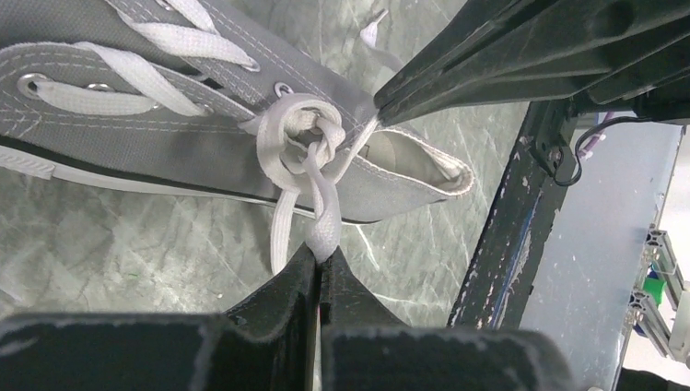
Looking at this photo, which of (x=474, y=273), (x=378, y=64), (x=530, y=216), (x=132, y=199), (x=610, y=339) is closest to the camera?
(x=132, y=199)

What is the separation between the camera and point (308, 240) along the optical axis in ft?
0.420

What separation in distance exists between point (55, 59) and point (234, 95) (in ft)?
0.170

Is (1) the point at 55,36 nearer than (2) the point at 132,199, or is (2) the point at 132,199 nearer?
(1) the point at 55,36

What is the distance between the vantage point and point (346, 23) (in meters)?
0.237

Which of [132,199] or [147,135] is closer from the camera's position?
[147,135]

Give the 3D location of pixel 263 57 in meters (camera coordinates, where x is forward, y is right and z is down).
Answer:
(0.149, -0.031, -0.052)

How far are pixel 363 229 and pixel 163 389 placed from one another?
0.768 feet

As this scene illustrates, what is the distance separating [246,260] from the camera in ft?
0.689

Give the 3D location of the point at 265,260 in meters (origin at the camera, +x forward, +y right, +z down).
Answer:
(0.218, -0.044, 0.036)

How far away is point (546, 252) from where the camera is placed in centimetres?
43.6

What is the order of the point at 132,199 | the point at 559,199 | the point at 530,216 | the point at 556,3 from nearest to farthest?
the point at 556,3 → the point at 132,199 → the point at 530,216 → the point at 559,199

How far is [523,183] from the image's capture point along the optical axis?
1.287 ft

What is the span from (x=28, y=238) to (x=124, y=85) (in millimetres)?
76

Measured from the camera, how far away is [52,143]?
0.128 meters

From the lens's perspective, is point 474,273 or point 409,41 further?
point 474,273

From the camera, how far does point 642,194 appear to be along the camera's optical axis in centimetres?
66.3

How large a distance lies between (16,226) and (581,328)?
2.020 ft

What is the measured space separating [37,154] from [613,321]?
2.500 ft

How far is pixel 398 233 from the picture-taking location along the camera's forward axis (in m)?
0.285

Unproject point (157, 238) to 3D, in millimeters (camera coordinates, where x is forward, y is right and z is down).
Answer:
(180, -86, 20)

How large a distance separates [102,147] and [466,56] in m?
0.127

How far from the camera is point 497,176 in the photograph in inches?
14.28
